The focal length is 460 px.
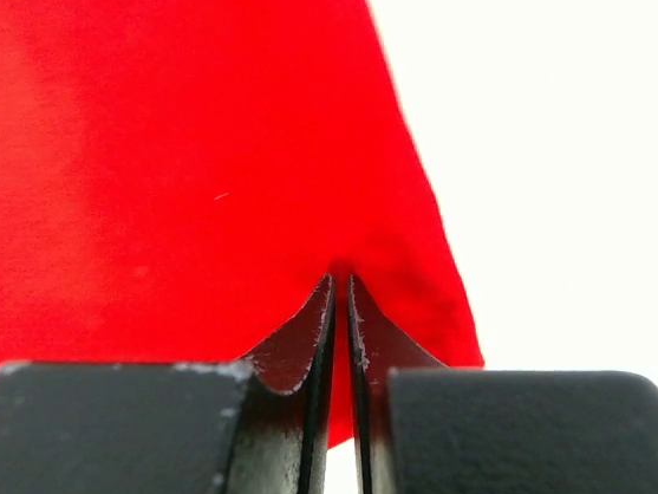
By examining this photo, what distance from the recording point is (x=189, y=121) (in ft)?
0.465

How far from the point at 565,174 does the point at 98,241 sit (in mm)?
162

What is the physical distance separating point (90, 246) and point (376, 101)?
10.0 cm

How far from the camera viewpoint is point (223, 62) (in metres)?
0.139

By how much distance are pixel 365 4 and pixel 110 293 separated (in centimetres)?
12.0

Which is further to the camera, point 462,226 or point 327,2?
point 462,226

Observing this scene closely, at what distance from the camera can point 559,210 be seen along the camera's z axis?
0.169 m

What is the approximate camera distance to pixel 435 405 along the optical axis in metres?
0.034

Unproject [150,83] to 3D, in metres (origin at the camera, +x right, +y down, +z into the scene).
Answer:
(-0.054, -0.049, 0.139)

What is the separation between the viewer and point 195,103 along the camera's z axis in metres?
0.141

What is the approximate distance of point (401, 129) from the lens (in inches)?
5.78

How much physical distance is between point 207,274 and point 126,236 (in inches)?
1.07

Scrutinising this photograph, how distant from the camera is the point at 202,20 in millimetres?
137

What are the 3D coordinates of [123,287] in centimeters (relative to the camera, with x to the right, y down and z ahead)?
(-6.5, 1.3, 14.9)

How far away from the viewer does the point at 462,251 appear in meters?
0.173

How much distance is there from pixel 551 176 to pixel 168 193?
0.438 feet

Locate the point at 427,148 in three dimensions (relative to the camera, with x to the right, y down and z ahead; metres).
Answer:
(0.035, -0.035, 0.163)

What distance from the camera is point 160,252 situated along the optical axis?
0.486ft
